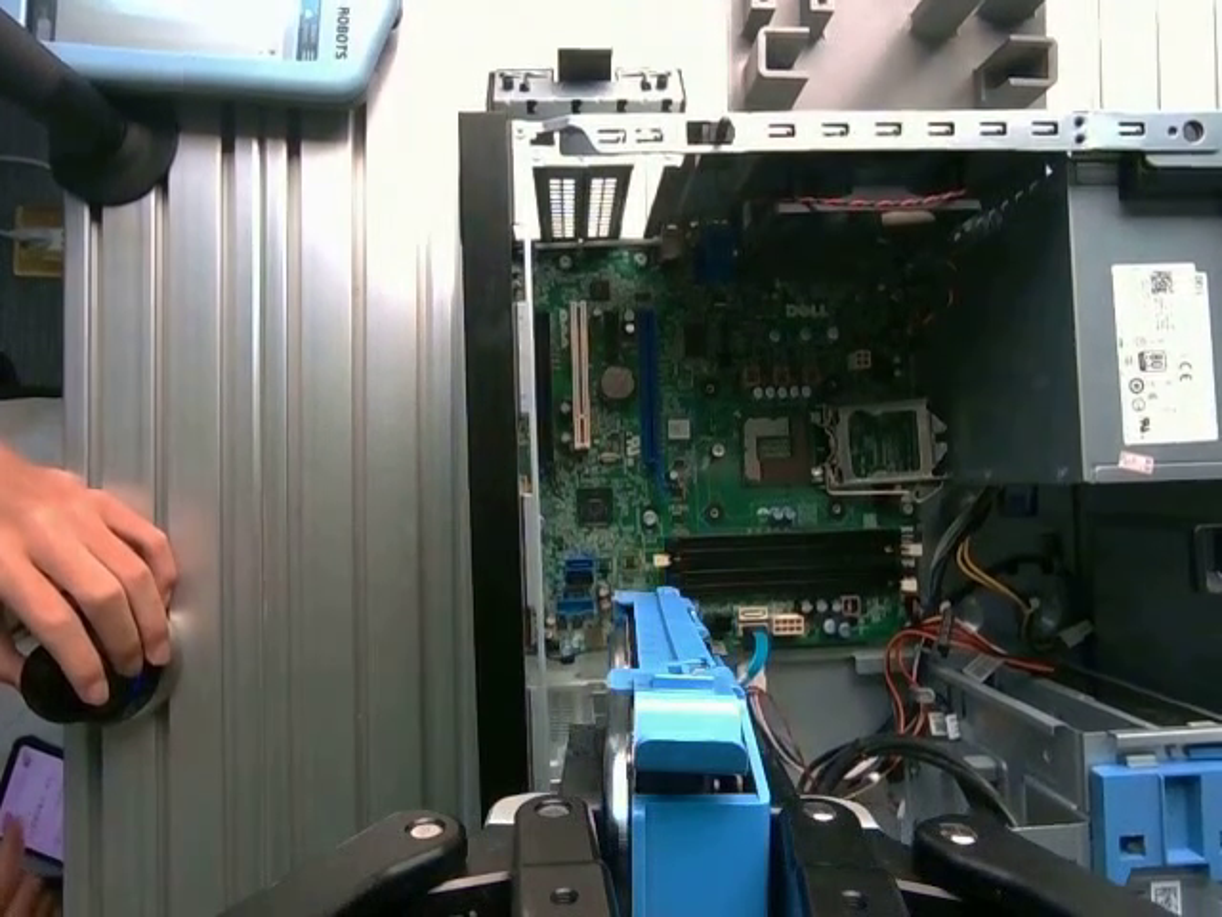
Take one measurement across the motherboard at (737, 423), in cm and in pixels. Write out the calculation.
Physical size ≈ 20.7 cm
Opposite edges: (731, 281), (747, 628)
Apparent size = √((747 - 731)² + (628 - 281)²) = 347 px
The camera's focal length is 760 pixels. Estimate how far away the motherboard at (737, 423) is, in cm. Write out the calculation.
Distance from the camera = focal length × physical size / apparent size = 760 × 20.7 / 347 = 45.3 cm
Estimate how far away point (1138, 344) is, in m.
0.322
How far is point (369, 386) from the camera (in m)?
0.460
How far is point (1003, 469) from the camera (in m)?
0.381
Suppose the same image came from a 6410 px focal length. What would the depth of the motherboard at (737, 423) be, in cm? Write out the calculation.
Distance from the camera = focal length × physical size / apparent size = 6410 × 20.7 / 347 = 382.4 cm
